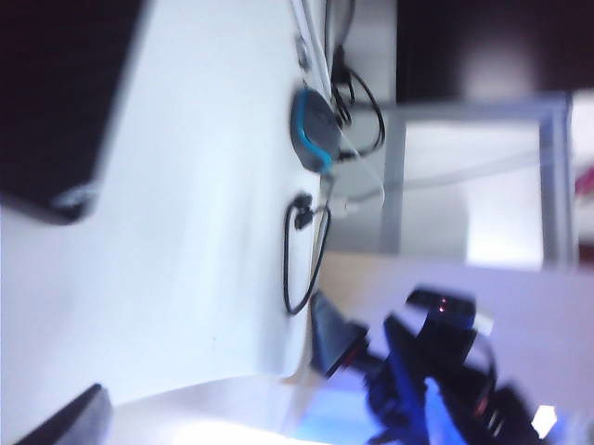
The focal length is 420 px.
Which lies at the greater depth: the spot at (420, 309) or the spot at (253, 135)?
The spot at (420, 309)
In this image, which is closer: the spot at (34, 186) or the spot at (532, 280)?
The spot at (34, 186)
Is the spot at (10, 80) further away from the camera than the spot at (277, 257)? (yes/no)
No
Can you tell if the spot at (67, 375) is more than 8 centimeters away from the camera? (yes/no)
Yes
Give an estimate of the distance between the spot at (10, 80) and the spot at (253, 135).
18.9 centimeters
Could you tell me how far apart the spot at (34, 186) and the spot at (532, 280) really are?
58.3 centimeters
